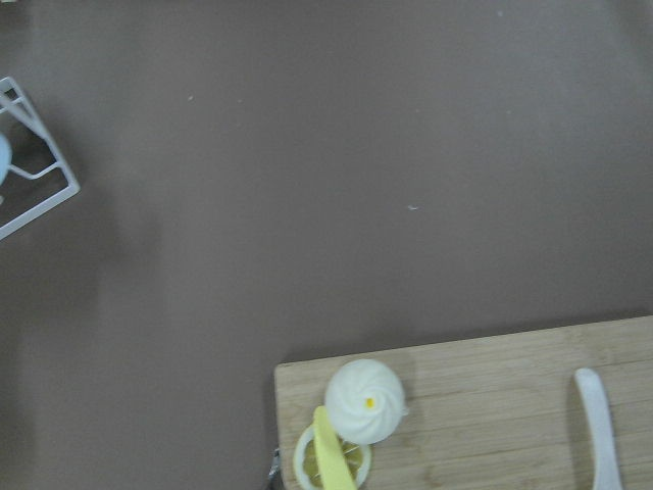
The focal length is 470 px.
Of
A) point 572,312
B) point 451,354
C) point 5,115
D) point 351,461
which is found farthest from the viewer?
point 5,115

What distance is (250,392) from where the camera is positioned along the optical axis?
38.8 cm

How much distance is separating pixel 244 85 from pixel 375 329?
0.26m

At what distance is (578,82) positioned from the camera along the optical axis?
0.46 meters

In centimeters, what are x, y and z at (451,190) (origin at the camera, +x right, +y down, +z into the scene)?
(11.3, -5.2, 42.9)

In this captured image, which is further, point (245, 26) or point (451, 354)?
point (245, 26)

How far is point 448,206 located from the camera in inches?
16.77

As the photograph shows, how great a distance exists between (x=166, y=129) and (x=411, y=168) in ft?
0.75

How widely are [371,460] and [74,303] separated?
0.908 feet

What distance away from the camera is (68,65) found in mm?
453

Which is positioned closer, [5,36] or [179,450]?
[179,450]

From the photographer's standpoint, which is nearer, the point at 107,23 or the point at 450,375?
the point at 450,375

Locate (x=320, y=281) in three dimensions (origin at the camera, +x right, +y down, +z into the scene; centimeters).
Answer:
(-0.5, 2.9, 40.9)

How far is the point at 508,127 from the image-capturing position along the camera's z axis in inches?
17.47

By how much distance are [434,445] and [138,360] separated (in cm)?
24.7

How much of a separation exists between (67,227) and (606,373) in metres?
0.47

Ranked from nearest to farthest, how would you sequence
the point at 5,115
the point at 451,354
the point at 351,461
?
the point at 351,461
the point at 451,354
the point at 5,115

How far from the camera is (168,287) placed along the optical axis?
1.334ft

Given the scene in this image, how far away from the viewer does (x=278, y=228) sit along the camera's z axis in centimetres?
41.9

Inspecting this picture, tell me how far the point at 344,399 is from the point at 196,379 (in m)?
0.13

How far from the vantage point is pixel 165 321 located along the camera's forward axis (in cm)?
40.0

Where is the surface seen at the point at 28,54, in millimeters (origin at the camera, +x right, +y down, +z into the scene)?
(-288, -186, 455)

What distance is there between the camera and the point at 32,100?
44.4 centimetres
